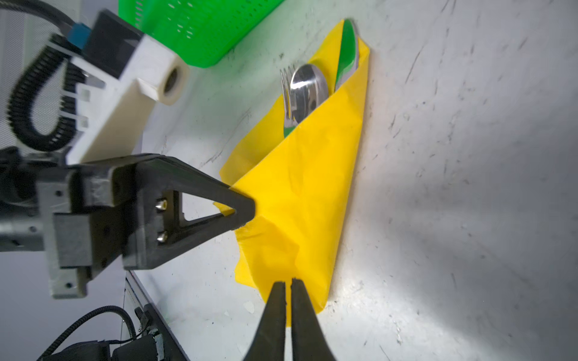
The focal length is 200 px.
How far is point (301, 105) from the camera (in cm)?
15.3
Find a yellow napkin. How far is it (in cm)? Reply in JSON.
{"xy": [293, 173], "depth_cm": 13.9}
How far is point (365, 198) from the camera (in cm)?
13.5
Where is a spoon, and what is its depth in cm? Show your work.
Location: (308, 88)
Endpoints: (290, 103), (322, 74)
Span in pixels = √((322 - 290)² + (103 - 74)²) = 43 px
Actual span ≈ 3.1 cm
Distance from the camera = focal length · actual span / span in pixels = 200 · 3.1 / 43 = 14.4 cm
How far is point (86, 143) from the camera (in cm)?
11.9
